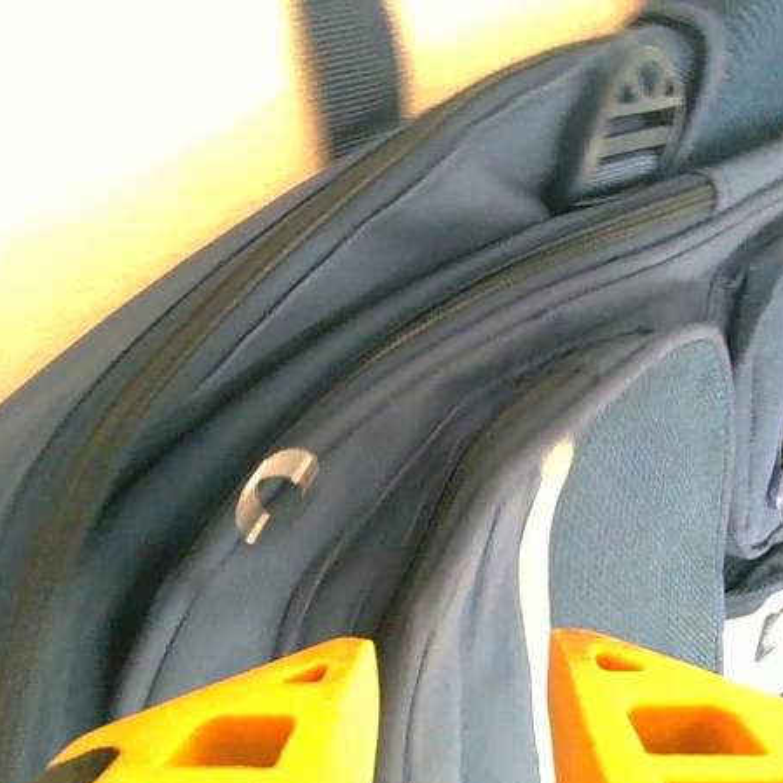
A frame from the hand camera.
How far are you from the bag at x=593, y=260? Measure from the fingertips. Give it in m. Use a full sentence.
Measured at the fingertips, my distance to the bag at x=593, y=260 is 0.100 m.
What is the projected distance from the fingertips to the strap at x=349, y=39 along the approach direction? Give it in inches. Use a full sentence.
The strap at x=349, y=39 lies ahead of the gripper tips, along the gripper axis, by 4.3 in.
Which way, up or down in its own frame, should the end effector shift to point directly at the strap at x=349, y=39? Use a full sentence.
To aim directly at the strap at x=349, y=39, the end effector must shift, in its own frame, up.
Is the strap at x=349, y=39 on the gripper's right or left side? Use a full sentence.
Compared with the jaws, the strap at x=349, y=39 is off to the left.
